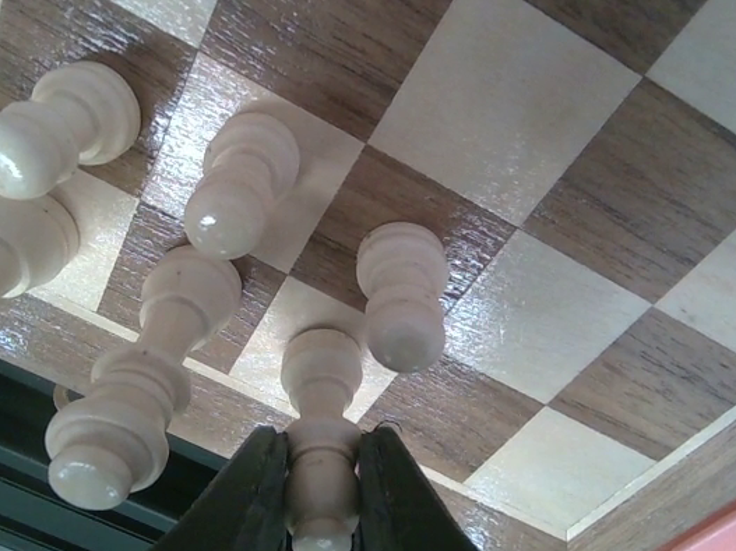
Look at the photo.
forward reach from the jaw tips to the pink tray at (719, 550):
4.1 centimetres
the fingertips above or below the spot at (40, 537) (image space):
above
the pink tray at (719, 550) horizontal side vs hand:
right
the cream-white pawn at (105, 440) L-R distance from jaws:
2.7 centimetres left
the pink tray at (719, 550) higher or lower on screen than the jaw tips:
lower
